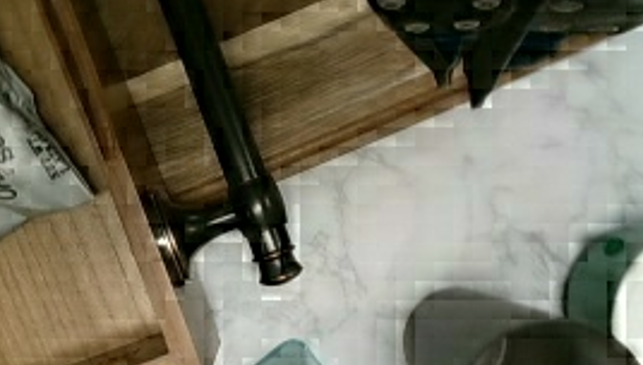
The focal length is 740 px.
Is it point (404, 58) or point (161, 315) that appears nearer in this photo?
point (161, 315)

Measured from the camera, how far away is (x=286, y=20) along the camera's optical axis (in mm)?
453

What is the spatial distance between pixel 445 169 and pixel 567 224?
0.088 meters

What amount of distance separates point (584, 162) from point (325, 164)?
6.62 inches

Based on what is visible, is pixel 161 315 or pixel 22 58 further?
pixel 22 58

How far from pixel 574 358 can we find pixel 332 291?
0.158 metres

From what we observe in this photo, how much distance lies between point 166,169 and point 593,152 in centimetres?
27.2

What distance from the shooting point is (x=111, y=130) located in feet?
1.161

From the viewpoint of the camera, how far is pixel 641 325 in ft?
1.311

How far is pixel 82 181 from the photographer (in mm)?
395

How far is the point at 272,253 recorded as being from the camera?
0.385 m

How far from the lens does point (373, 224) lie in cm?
47.2

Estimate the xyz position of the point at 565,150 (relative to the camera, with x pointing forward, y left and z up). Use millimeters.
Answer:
(480, -157, 21)

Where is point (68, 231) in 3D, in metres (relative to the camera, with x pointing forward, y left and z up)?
(0.427, 0.146, -0.028)

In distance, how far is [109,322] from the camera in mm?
430

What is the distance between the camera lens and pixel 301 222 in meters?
0.469

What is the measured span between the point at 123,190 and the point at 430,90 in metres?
0.205

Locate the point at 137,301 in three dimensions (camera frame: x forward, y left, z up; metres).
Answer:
(0.431, 0.108, -0.070)

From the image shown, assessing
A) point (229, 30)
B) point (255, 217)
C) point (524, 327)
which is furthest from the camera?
point (229, 30)

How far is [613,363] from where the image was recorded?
333mm

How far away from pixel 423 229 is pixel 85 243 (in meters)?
0.208

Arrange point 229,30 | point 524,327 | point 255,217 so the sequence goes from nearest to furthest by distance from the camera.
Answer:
point 524,327
point 255,217
point 229,30

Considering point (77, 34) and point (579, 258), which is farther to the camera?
point (579, 258)
